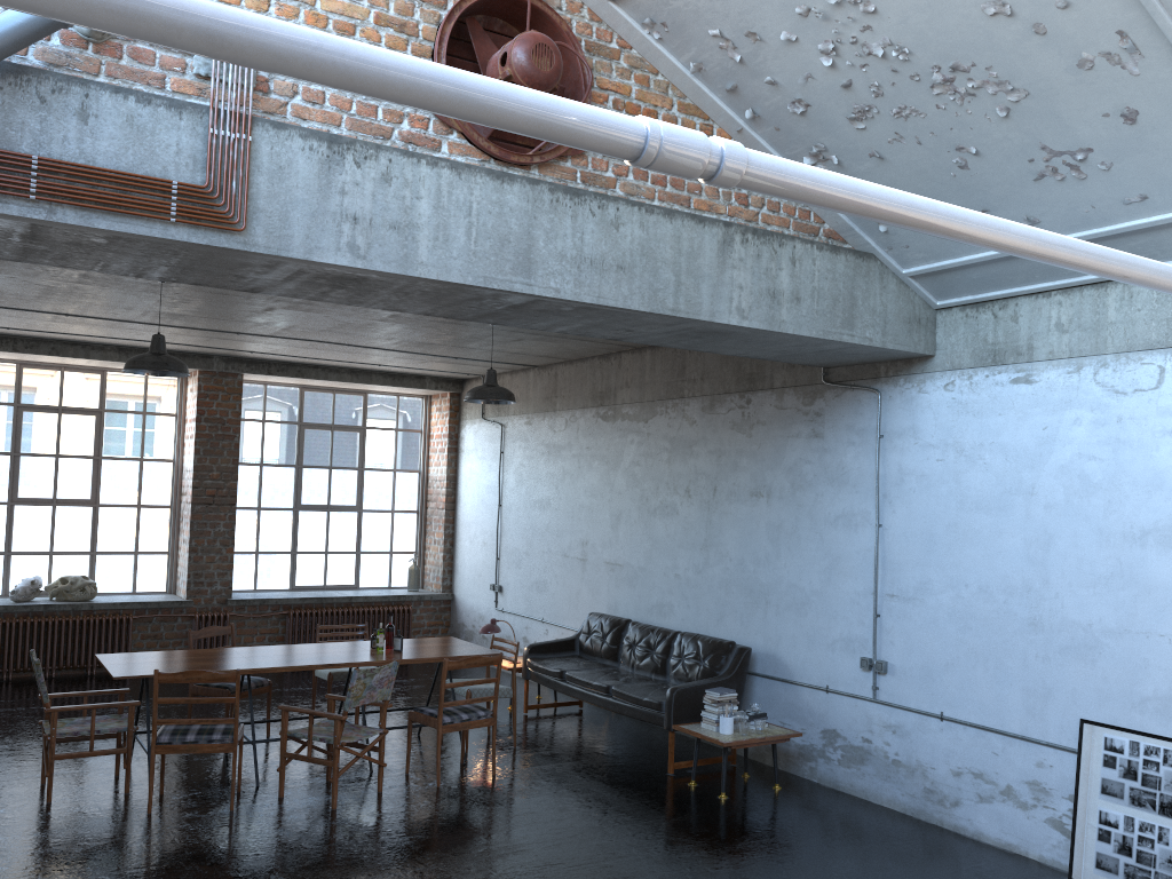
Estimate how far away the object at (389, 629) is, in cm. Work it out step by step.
Edges: (390, 612), (389, 652)
Real size: about 34.9 cm
Size in pixels = sqrt((390 - 389)^2 + (652 - 612)^2) = 40 px
Focal length: about 1010 px
Depth = focal length * real size / size in pixels = 1010 * 34.9 / 40 = 881.2 cm
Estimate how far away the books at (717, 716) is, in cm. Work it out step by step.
Edges: (700, 714), (736, 717)
Real size: about 28.7 cm
Size in pixels = sqrt((736 - 700)^2 + (717 - 714)^2) = 36 px
Depth = focal length * real size / size in pixels = 1010 * 28.7 / 36 = 805.2 cm
